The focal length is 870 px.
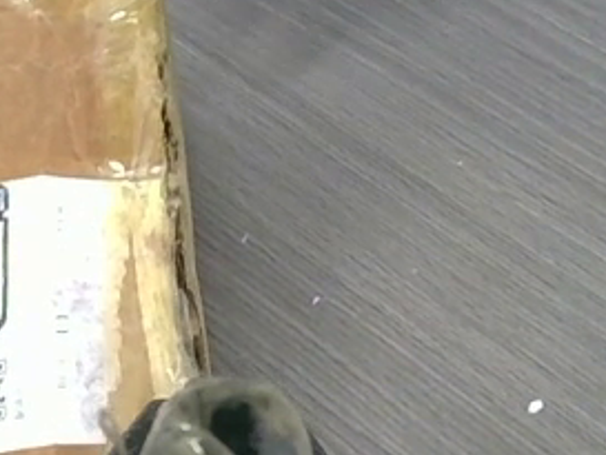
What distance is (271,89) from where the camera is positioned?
346 millimetres

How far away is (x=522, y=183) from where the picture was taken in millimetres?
328

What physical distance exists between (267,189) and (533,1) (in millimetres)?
141

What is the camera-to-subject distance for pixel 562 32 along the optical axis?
0.365 meters

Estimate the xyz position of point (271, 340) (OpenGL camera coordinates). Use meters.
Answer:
(-0.011, -0.038, -0.292)

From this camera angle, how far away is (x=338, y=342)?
29.2cm

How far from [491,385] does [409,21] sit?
0.514 ft

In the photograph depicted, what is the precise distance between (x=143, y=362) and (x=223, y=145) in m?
0.139

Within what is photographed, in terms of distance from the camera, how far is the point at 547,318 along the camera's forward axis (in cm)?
30.0

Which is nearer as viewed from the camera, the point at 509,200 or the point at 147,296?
the point at 147,296

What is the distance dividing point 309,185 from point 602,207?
106 millimetres

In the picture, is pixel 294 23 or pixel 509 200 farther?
pixel 294 23

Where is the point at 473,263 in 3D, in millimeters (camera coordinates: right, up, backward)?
(59, -13, -310)

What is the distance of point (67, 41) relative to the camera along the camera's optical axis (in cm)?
25.7

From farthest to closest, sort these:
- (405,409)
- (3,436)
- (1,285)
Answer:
1. (405,409)
2. (1,285)
3. (3,436)

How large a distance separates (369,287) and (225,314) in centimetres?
5.1

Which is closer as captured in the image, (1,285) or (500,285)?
(1,285)

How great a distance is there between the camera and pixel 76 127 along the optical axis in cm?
24.1

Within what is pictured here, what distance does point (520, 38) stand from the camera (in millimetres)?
363

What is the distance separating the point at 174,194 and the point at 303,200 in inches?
3.56

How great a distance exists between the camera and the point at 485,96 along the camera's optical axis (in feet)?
1.139

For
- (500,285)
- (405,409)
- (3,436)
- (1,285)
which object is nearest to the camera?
(3,436)

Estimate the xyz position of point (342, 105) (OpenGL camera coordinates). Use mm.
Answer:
(15, 46, -343)
